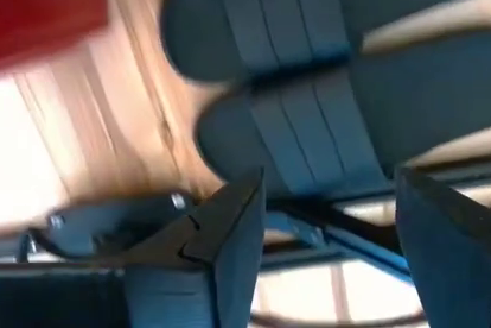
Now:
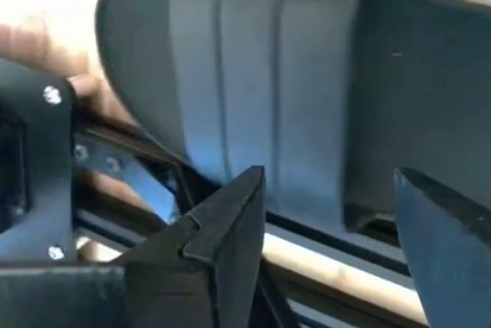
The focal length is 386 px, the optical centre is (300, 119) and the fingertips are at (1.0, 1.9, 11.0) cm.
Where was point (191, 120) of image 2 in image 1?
[288, 172]
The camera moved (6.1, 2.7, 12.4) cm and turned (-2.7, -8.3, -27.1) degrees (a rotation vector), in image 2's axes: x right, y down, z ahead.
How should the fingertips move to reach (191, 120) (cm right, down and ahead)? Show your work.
Match in image 1: (288, 172)
Lens distortion: small
With the camera's turn undone = (288, 172) rotated by (2.7, 8.3, 27.1) degrees = (323, 156)
Parallax in x = 323 - 191 = 132 px
Pixels from centre = 323 - 300 = 23 px
Depth = (focal length · move right - pixels from centre · move ahead) / parallax = (386 · 6.1 - 23 · 12.4) / 132 = (2354.6 - 285.2) / 132 = 2069.4 / 132 = 15.7 cm
Right of the camera = (x - centre x) · depth / focal length = (191 - 300) · 15.7 / 386 = -4.4 cm
Down from the camera = (y - centre y) · depth / focal length = (120 - 119) · 15.7 / 386 = 0.0 cm
Offset = (right, down, depth) - fingertips = (-4.4, 0.0, 15.7) - (1.0, 1.9, 11.0) = (-5.4, -1.9, 4.7) cm
Between the fingers? no
